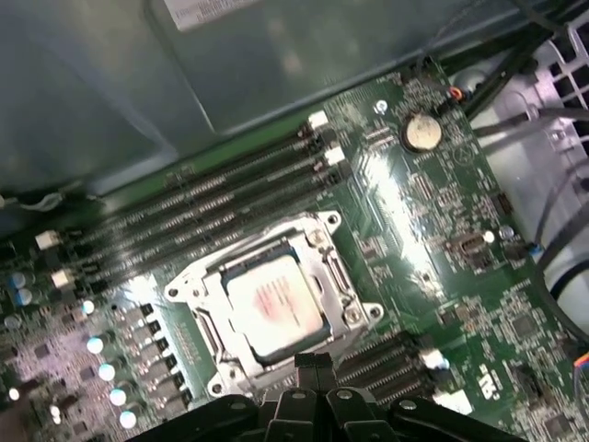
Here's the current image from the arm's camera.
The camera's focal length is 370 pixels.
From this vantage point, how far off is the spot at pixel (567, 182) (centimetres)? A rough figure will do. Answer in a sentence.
The spot at pixel (567, 182) appears at a camera distance of 22 cm.
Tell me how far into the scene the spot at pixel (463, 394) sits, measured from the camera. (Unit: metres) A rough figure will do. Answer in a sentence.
The spot at pixel (463, 394) appears at a camera distance of 0.20 m.
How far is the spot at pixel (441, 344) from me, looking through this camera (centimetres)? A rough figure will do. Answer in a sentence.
The range from the camera to the spot at pixel (441, 344) is 20 cm.
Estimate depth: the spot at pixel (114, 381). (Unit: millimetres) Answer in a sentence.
Relative to the camera, the spot at pixel (114, 381) sits at a depth of 191 mm.
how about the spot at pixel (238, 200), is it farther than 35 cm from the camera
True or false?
false
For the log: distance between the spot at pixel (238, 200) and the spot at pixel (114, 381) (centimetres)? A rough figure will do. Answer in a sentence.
The straight-line distance between the spot at pixel (238, 200) and the spot at pixel (114, 381) is 12 cm.
